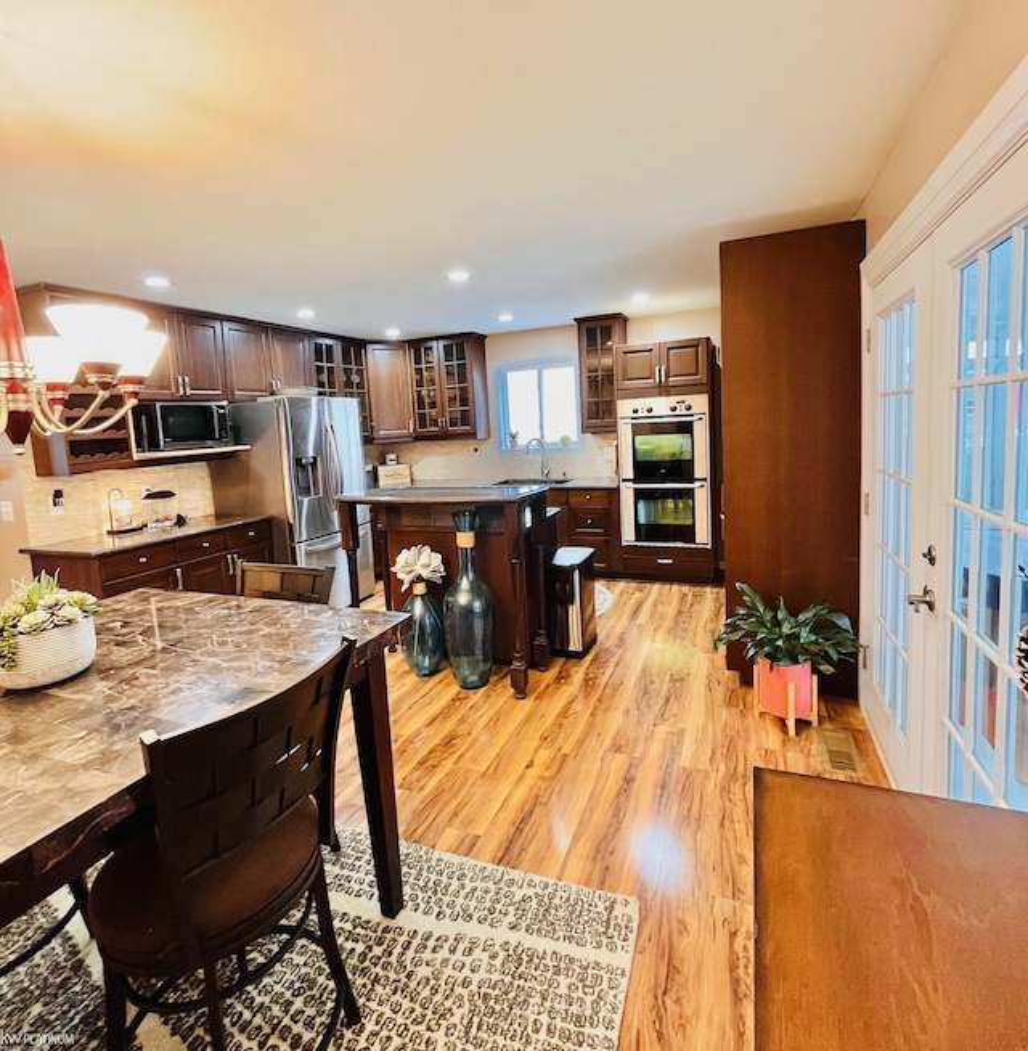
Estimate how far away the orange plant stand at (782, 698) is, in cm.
278.7
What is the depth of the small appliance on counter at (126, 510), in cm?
403.5
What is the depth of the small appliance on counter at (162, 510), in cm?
429.7
